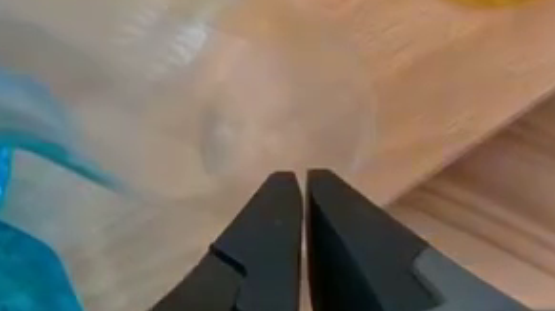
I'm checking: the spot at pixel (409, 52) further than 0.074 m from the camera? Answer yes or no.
Yes.
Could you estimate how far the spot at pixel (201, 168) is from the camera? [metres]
~0.178 m.
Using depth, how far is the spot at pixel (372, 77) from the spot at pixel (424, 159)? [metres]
~0.026 m.
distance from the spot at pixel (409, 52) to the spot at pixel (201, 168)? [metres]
~0.066 m.
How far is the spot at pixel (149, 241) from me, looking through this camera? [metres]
~0.189 m.
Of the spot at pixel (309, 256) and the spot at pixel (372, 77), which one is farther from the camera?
The spot at pixel (372, 77).
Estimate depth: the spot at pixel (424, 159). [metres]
~0.165 m.
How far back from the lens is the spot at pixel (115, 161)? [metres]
~0.178 m.
